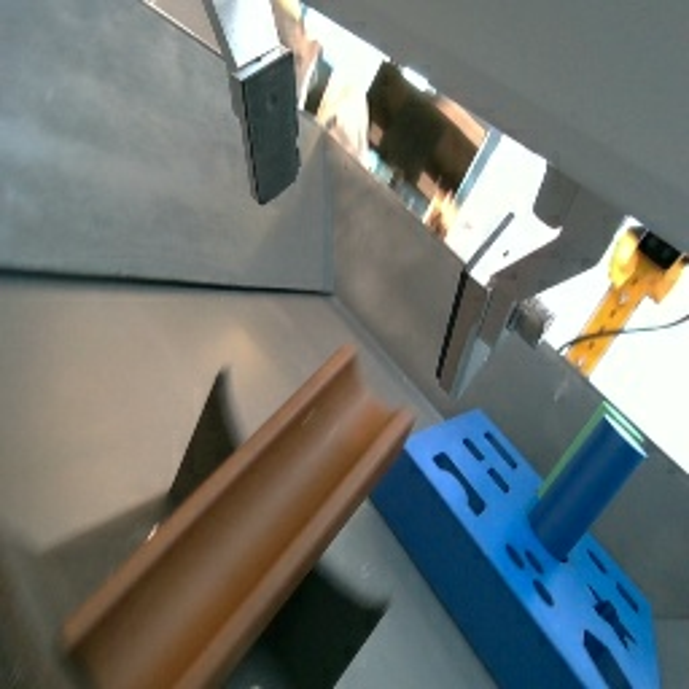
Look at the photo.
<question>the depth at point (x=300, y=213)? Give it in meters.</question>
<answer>0.598 meters</answer>
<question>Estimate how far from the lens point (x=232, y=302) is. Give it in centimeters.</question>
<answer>45.1 centimeters</answer>
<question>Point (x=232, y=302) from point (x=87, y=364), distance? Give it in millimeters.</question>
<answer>188 millimeters</answer>
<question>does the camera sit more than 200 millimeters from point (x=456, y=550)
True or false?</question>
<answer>True</answer>
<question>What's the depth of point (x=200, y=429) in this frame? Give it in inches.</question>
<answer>8.9 inches</answer>
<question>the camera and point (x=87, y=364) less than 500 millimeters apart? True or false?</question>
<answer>True</answer>
